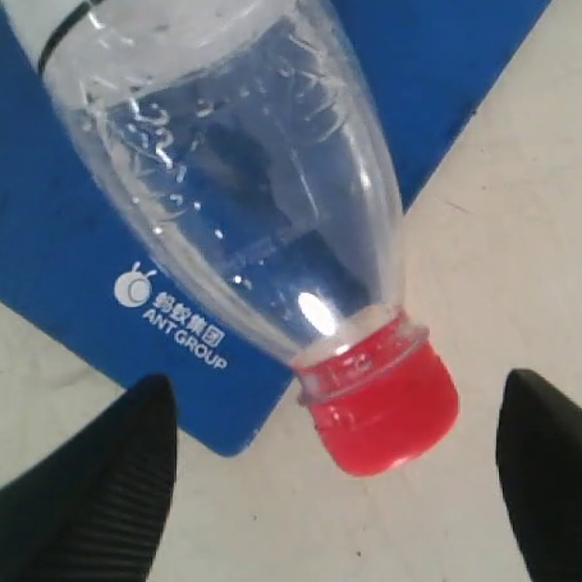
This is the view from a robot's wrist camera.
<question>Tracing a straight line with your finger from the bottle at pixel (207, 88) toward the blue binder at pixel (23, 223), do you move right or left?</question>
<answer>left</answer>
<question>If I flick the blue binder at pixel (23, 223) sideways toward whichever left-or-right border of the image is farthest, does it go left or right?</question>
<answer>right</answer>
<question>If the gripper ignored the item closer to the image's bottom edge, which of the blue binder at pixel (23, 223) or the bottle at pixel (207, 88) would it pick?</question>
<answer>the bottle</answer>
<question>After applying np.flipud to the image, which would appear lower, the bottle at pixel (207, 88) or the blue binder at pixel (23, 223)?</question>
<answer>the bottle</answer>
